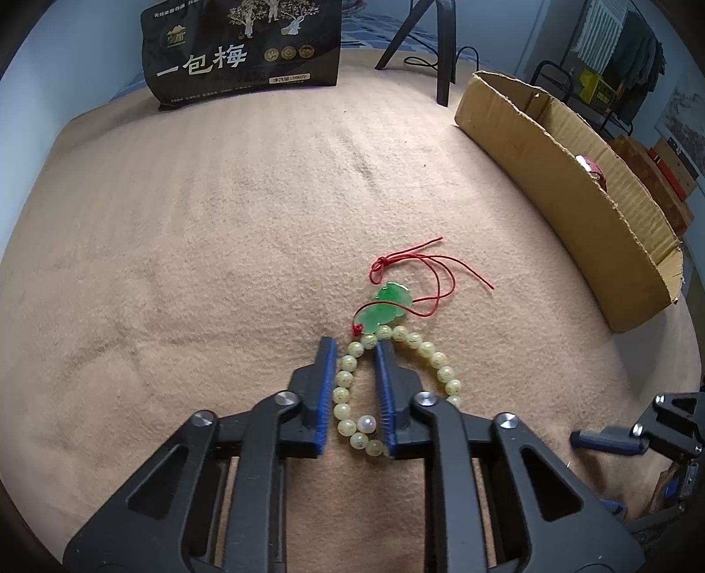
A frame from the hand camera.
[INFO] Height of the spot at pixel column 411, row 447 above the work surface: 1.6 in
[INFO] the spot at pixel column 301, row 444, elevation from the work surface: 1.6 in
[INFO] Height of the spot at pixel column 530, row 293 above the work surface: 0.0 in
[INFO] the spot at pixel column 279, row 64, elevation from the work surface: 1.1 in
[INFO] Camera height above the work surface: 4.7 in
